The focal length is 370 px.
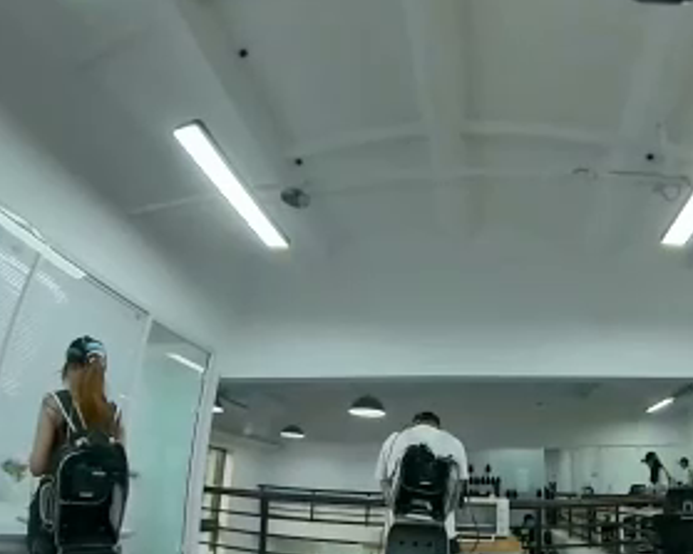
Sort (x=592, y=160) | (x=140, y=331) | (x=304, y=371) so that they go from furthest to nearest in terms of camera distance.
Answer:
1. (x=304, y=371)
2. (x=140, y=331)
3. (x=592, y=160)

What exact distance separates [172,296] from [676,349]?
16.508 feet

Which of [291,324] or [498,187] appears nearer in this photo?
[498,187]

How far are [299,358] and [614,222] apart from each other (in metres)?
3.578

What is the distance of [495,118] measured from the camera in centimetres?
288.5

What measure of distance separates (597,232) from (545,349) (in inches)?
55.64

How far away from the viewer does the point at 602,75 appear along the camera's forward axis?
7.518ft

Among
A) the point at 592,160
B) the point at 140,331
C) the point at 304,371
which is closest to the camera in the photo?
the point at 592,160

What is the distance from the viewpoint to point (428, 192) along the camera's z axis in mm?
3659

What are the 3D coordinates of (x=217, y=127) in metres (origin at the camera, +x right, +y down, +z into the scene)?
(-1.063, -1.211, 3.170)

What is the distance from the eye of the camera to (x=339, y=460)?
4.819 meters

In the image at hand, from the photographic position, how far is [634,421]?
12.304 ft

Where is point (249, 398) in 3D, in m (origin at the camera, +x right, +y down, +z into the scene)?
(-1.536, 1.780, 5.671)

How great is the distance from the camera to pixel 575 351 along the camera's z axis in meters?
3.073

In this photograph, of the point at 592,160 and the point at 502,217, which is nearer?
the point at 592,160

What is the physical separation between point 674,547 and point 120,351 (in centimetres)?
460.6

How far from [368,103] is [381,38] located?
547mm

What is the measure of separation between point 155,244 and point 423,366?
276.3 centimetres

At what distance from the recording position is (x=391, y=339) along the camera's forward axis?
376.9 centimetres

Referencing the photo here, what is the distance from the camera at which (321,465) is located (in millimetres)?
4911

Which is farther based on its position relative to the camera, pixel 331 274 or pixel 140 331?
pixel 331 274

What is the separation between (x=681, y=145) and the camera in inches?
92.86

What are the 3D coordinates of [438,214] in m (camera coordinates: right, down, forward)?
(0.902, -0.653, 3.811)
